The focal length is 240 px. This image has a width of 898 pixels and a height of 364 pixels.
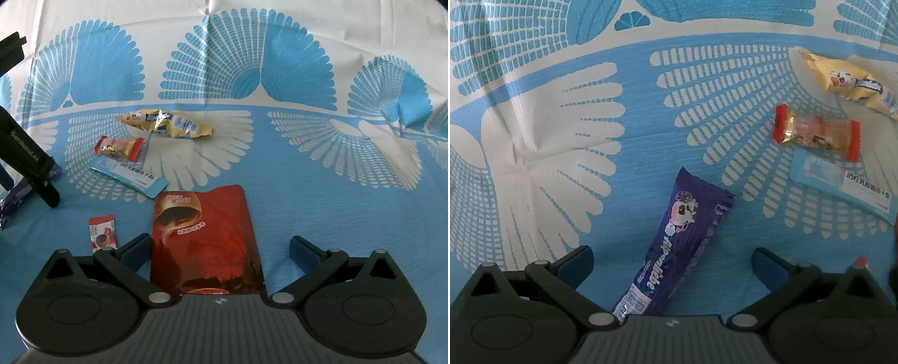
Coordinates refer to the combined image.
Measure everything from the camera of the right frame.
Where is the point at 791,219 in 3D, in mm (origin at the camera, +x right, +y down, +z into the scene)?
(77, 24, 146)

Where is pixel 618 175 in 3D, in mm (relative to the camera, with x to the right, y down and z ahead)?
(-36, -4, 159)

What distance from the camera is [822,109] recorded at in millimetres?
147

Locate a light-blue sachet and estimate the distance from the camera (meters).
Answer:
(844, 187), 0.142 meters

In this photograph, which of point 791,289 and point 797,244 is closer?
point 791,289

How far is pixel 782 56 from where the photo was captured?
0.147 m

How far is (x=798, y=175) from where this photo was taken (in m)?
0.148

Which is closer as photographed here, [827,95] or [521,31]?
[521,31]

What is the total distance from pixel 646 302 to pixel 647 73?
14.2 centimetres

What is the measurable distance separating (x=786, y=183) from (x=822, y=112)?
61 millimetres

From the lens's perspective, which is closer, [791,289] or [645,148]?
[791,289]

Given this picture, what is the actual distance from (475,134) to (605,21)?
5.46 inches

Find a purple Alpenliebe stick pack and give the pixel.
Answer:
(678, 249)

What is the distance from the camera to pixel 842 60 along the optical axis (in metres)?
0.134

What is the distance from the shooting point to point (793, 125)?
5.85 inches

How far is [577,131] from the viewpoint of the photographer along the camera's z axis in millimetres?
158

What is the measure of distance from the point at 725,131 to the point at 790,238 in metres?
0.083

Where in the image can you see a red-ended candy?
[817, 132]

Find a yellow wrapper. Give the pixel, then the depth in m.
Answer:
(854,85), 0.137 m

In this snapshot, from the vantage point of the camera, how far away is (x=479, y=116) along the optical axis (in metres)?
0.145

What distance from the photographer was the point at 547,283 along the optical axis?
74 millimetres
